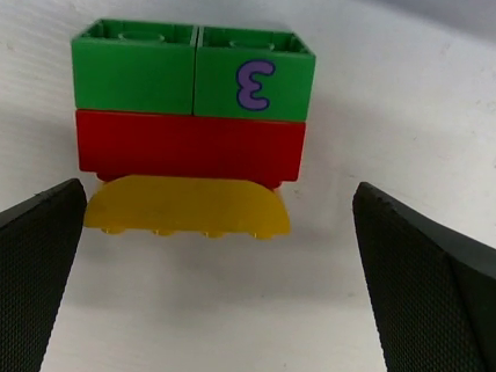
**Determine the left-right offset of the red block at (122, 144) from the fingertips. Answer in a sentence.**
The lateral shift required before the jaws line up with the red block at (122, 144) is 25 mm left.

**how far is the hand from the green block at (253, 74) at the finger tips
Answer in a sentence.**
The green block at (253, 74) lies roughly 47 mm from the fingertips.

